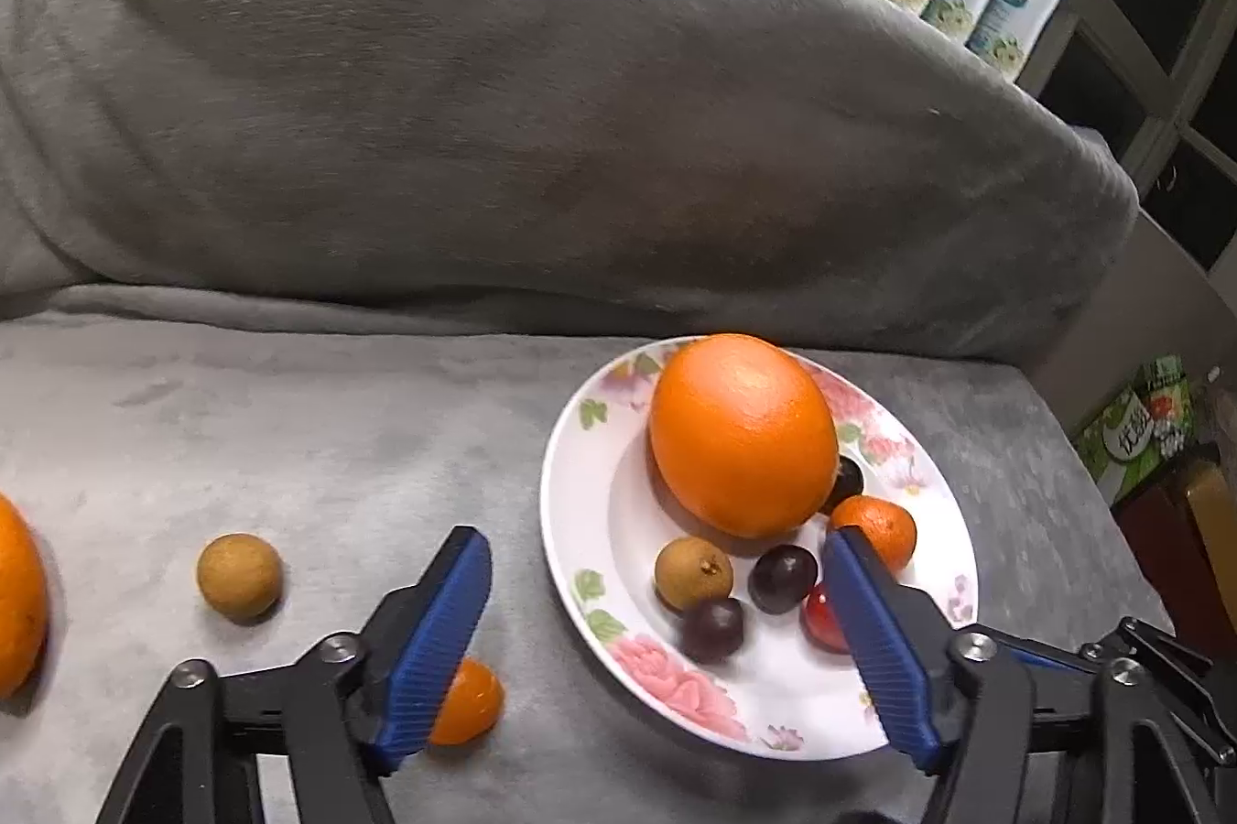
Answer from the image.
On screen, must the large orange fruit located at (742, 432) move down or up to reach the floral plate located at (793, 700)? Down.
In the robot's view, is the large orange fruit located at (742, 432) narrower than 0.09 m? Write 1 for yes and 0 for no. 1
